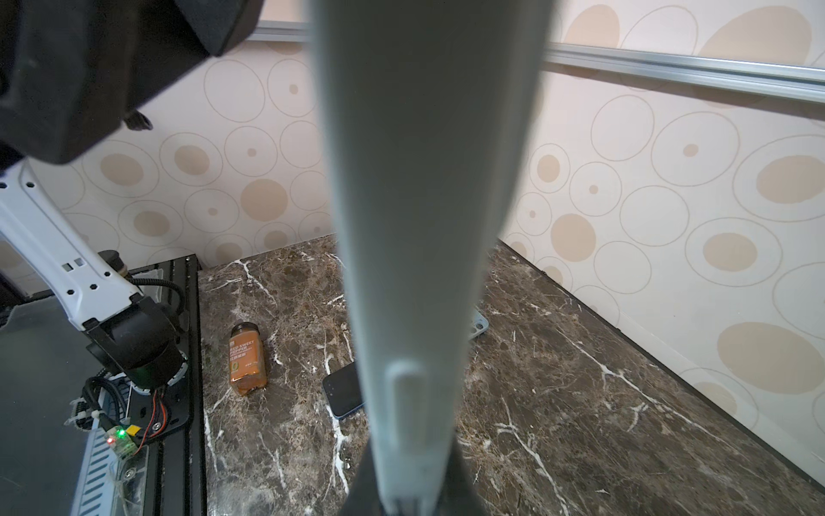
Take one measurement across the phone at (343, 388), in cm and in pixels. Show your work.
Real size ≈ 6.9 cm
Endpoints: (337, 370), (352, 413)
Size in pixels = √((352 − 337)² + (413 − 370)²) = 46 px
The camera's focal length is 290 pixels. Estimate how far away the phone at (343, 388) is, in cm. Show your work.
Distance from the camera = focal length × real size ÷ size in pixels = 290 × 6.9 ÷ 46 = 43.5 cm
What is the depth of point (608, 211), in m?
0.58
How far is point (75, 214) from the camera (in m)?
0.54
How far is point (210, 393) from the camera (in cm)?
44.4
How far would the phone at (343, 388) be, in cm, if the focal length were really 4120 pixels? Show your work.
Distance from the camera = focal length × real size ÷ size in pixels = 4120 × 6.9 ÷ 46 = 618.0 cm
